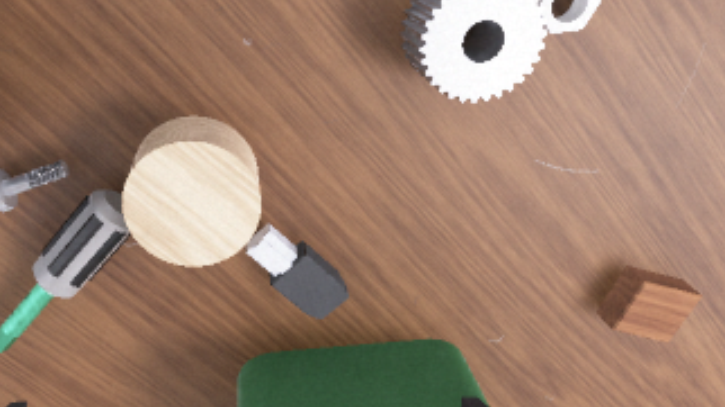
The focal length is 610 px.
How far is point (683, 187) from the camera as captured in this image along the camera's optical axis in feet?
0.818

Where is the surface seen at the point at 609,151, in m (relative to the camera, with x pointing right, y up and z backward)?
(0.082, 0.018, -0.237)

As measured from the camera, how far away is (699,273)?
0.268 m

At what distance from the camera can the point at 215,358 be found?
244 millimetres

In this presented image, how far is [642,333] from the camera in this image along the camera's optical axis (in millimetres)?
260

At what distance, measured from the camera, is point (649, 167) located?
9.55 inches

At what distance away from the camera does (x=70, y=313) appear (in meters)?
0.222

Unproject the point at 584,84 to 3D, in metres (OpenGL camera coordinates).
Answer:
(0.069, 0.039, -0.223)

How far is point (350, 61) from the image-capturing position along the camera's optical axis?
0.203 m

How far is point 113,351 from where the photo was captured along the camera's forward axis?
233 millimetres
